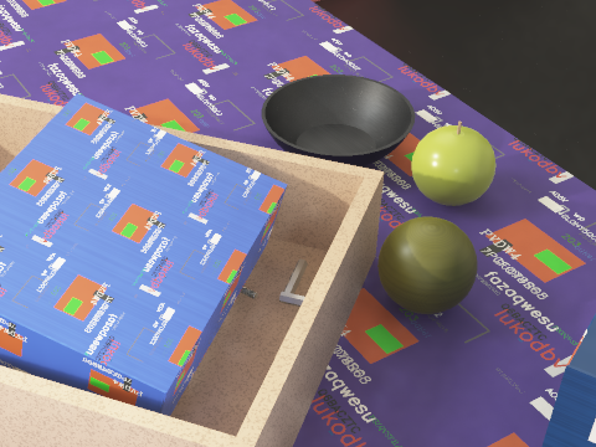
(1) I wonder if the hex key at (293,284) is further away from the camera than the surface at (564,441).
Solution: yes
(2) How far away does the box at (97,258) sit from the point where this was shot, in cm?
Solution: That's 56.3 cm.
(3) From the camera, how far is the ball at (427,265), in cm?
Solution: The ball at (427,265) sits about 61.7 cm away.
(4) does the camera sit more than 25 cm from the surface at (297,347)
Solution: yes
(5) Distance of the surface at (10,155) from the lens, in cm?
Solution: Around 75.4 cm.
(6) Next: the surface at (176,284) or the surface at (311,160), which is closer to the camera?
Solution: the surface at (176,284)
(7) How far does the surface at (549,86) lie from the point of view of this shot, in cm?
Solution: Roughly 266.8 cm.
